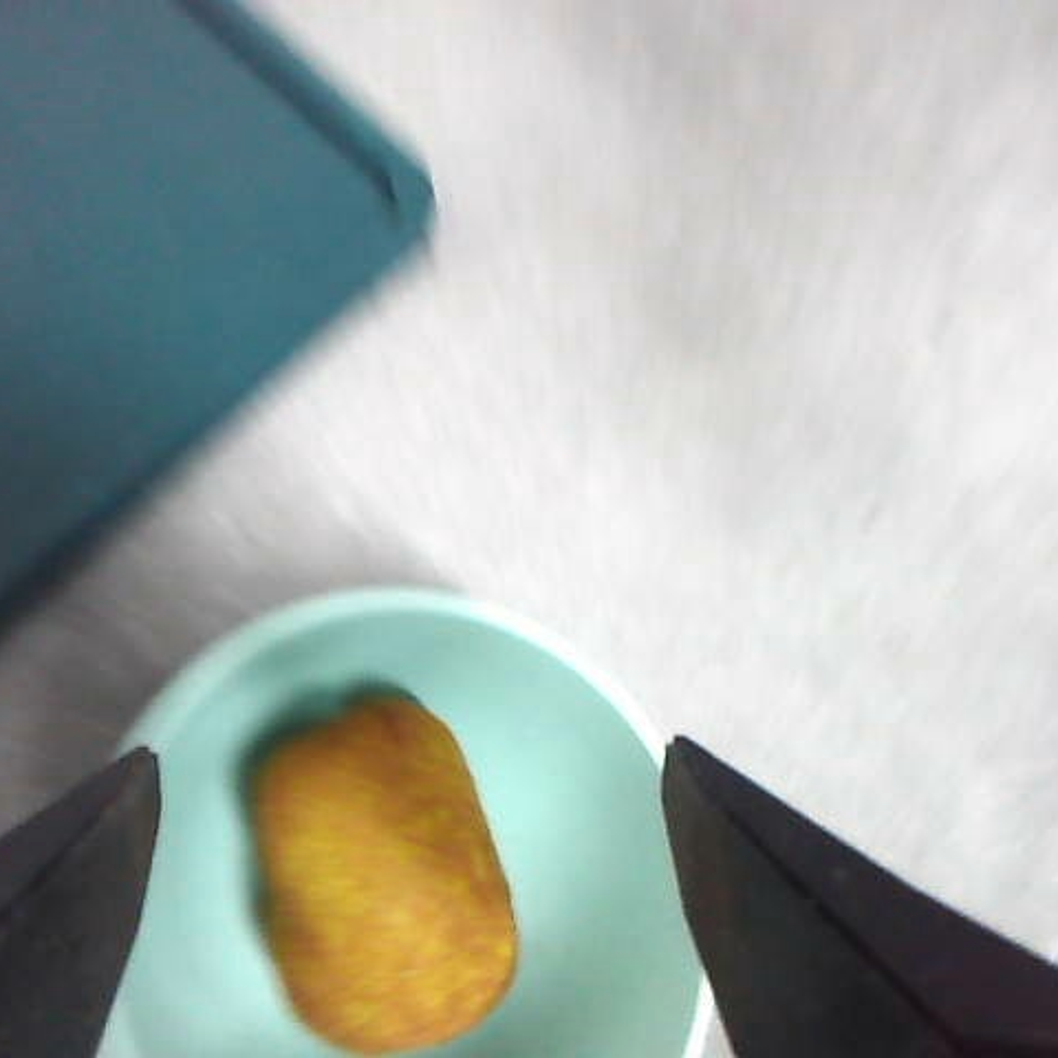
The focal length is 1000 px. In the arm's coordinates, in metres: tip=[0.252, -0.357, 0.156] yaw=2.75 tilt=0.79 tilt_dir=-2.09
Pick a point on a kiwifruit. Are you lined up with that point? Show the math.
Kiwifruit: pixel (382, 871)
Where the gripper would land, going straight down: (369, 854)
Error right in the image ~ 0.002 m
Error up in the image ~ -0.003 m
Image right, in the arm's axes = (cos(yaw), sin(yaw)) = (cos(2.75), sin(2.75)) = (-0.924, 0.382)
Image up, in the arm's axes = (-sin(yaw), cos(yaw)) = (-0.382, -0.924)
Move = error right * image right + error up * image up = 0.002 * (-0.924, 0.382) + (-0.003) * (-0.382, -0.924) = (-0.001, 0.004) m
New position = tip + move = (0.252, -0.357) + (-0.001, 0.004) = (0.251, -0.353) m
Length of the move = sqrt((-0.001)**2 + 0.004**2) = 0.004 m
Lined up (within 0.02 m)? 0.004 < 0.02, so yes
